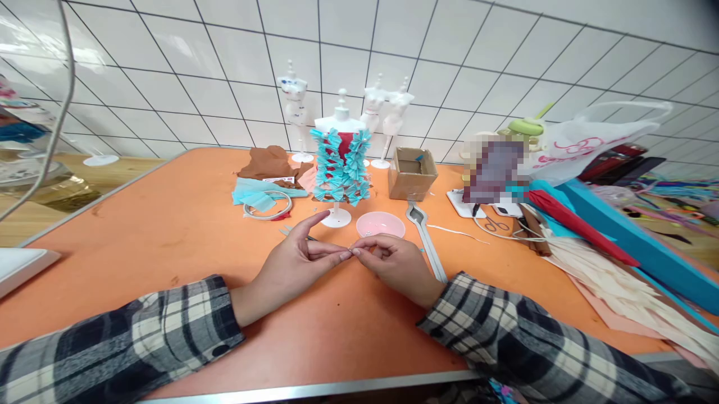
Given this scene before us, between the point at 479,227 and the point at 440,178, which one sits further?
the point at 440,178

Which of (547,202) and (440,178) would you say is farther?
(440,178)

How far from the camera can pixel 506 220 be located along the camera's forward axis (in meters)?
0.419

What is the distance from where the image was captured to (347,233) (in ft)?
1.111

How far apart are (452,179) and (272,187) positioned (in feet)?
1.587

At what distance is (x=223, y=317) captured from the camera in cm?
16.3

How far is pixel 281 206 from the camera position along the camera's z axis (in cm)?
36.8

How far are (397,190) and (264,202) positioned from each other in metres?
0.282

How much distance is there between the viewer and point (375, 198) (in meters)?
0.424

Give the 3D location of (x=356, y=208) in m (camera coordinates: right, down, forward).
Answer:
(-0.020, 0.012, 0.393)

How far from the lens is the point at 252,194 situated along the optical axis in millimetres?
358

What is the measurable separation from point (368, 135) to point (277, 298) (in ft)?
0.828

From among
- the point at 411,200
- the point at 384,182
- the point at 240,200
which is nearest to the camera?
the point at 240,200

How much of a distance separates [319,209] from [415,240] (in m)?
0.213

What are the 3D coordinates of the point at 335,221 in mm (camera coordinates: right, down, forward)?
(-61, 44, 348)

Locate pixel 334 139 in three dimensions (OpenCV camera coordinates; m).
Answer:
(-0.032, -0.088, 0.181)

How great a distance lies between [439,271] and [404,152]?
36.2 cm

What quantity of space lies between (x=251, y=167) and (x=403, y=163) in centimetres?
38.2

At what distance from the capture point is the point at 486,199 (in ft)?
1.297

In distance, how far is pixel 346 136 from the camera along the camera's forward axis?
18.6 cm

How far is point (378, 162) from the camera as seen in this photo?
0.540 metres

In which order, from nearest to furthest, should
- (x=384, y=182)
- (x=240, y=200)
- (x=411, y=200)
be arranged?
(x=240, y=200) < (x=411, y=200) < (x=384, y=182)
